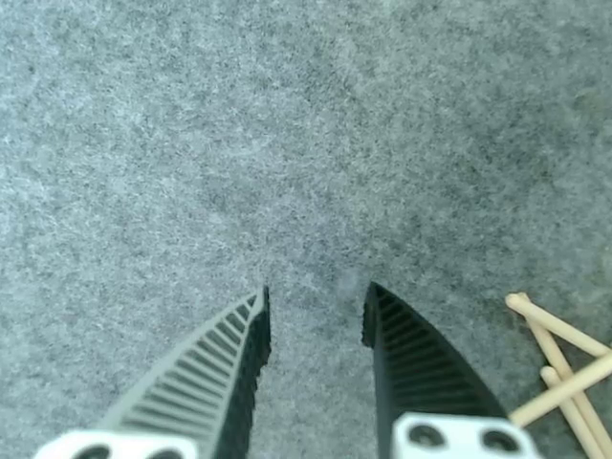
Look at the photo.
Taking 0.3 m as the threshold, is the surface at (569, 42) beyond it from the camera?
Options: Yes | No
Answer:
No
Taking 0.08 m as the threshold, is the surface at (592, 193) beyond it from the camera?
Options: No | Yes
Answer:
Yes
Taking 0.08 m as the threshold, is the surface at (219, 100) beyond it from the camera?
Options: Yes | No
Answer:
Yes
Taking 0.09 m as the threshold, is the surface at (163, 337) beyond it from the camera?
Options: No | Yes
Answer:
Yes
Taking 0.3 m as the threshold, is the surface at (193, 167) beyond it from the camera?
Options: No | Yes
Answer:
No
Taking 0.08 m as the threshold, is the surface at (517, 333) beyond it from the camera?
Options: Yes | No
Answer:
Yes
